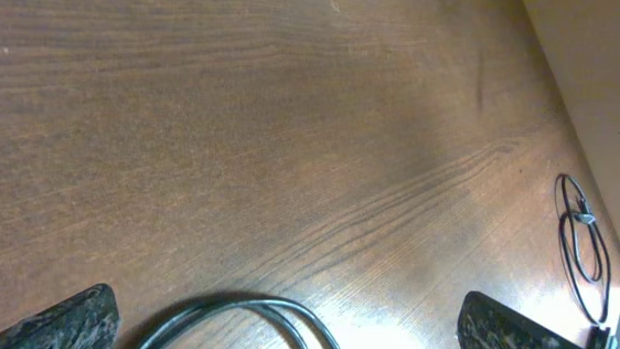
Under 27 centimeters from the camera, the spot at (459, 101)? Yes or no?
no
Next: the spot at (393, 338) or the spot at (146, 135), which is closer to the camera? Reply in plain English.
The spot at (146, 135), I think.
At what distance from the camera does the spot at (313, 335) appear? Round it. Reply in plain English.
I'd say 24 centimeters.
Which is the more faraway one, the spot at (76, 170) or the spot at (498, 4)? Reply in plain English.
My answer is the spot at (498, 4).
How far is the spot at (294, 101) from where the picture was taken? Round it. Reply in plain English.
29 centimeters.
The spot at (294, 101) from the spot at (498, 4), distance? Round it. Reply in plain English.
Close to 62 centimeters.
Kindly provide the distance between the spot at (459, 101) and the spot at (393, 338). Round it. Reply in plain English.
Looks like 33 centimeters.
